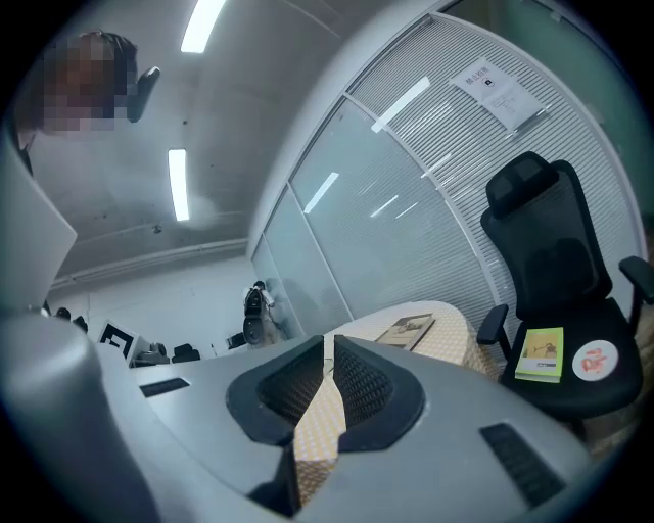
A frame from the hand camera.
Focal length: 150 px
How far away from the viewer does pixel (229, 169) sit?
Approximately 2115 mm

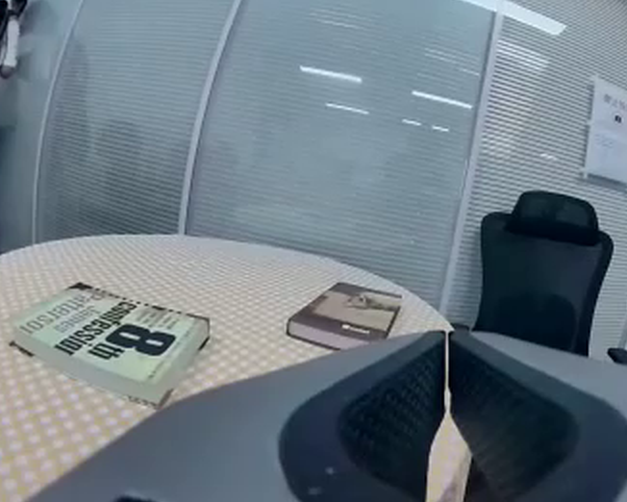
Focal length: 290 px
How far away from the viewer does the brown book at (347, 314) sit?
Approximately 568 mm

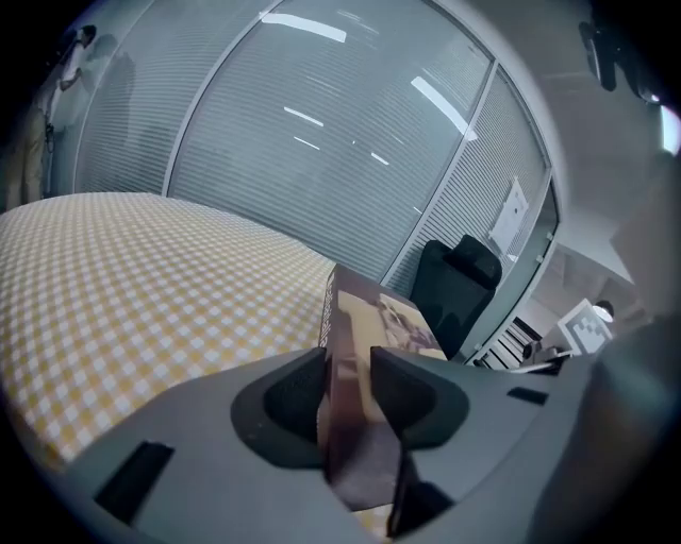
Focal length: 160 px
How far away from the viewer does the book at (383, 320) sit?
Approximately 152 mm

